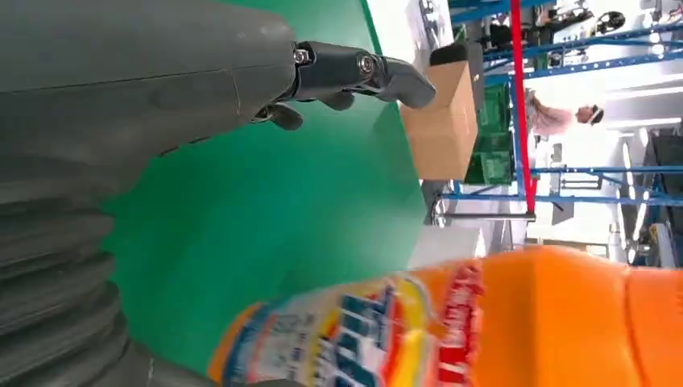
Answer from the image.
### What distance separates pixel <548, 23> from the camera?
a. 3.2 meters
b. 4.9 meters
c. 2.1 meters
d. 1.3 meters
a. 3.2 meters

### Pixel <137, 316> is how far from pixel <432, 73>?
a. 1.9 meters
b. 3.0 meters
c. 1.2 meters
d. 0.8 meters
d. 0.8 meters

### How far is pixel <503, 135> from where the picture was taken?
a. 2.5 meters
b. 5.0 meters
a. 2.5 meters

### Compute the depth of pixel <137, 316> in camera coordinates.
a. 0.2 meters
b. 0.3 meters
b. 0.3 meters

